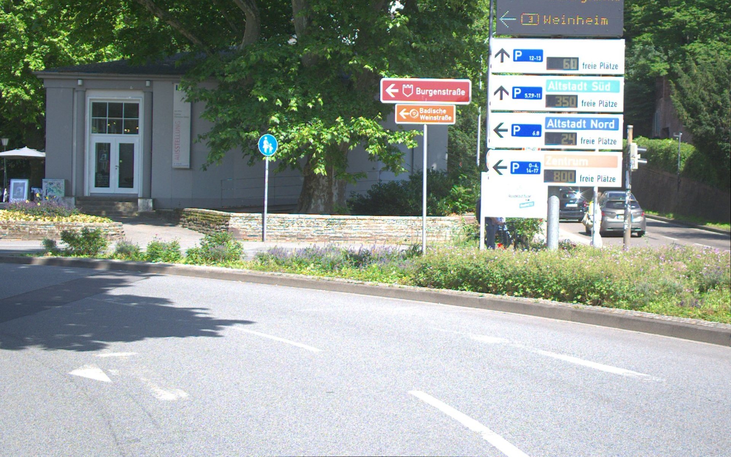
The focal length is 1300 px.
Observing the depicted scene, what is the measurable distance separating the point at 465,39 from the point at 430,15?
4.80 ft

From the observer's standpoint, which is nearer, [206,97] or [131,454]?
[131,454]

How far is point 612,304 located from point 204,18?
104 ft

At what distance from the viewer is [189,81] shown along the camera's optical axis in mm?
47942

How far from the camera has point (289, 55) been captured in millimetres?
40891

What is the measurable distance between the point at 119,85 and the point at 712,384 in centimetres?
3941

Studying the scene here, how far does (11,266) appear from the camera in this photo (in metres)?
26.1

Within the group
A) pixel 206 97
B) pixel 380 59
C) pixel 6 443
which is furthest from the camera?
pixel 206 97

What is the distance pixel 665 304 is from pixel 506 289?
10.3 ft

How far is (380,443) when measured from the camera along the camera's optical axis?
8.27 metres

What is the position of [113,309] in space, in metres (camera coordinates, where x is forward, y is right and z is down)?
(18.18, -3.48, 1.18)

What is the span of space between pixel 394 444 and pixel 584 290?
31.8ft

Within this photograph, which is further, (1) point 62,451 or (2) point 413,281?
(2) point 413,281

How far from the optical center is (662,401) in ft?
33.1

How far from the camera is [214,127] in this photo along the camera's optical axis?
48.2 meters

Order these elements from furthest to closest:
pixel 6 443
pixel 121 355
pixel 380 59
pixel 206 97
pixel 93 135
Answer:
1. pixel 93 135
2. pixel 206 97
3. pixel 380 59
4. pixel 121 355
5. pixel 6 443

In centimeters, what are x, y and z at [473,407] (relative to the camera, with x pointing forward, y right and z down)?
(954, 81, 133)

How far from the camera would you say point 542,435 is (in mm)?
8525

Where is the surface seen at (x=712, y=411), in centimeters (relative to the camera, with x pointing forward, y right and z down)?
(958, 257, 137)

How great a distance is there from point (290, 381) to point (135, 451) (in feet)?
9.60

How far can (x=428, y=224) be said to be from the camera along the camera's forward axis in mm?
37270

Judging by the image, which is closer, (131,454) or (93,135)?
(131,454)

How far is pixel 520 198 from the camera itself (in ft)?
84.4
